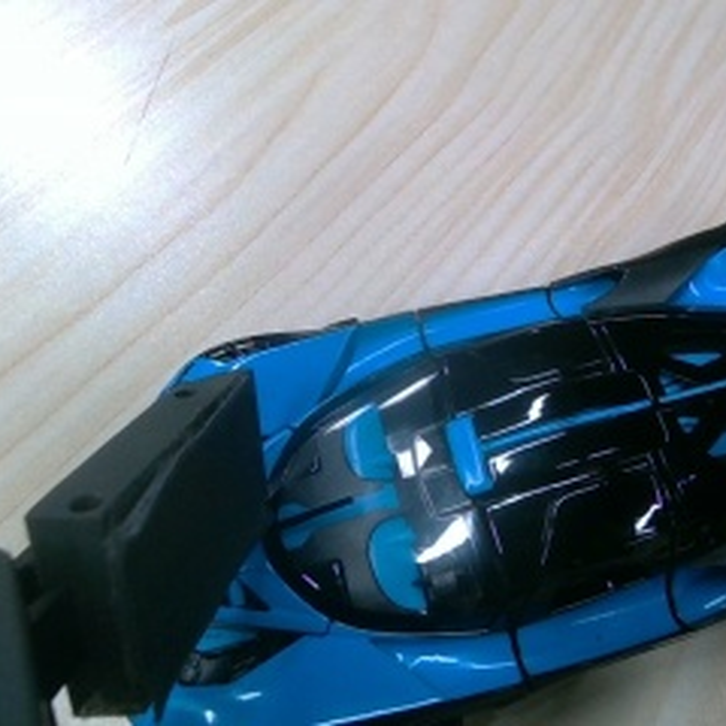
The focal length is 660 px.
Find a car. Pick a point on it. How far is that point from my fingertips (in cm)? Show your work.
Where the fingertips would meet: at (519, 407), depth ≈ 11.4 cm
Car: at (527, 446), depth ≈ 9.4 cm
Forward = object depth - fingertip depth = 9.4 - 11.4 = -2.0 cm
Right of the fingertips ≈ 0.0 cm
Down from the fingertips ≈ 0.4 cm
Total distance = √(forward² + right² + down²) = √((-2.0)² + 0.0² + 0.4²) = 2.0 cm
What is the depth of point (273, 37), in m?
0.18
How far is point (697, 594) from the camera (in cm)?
9.6
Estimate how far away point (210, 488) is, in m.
0.07
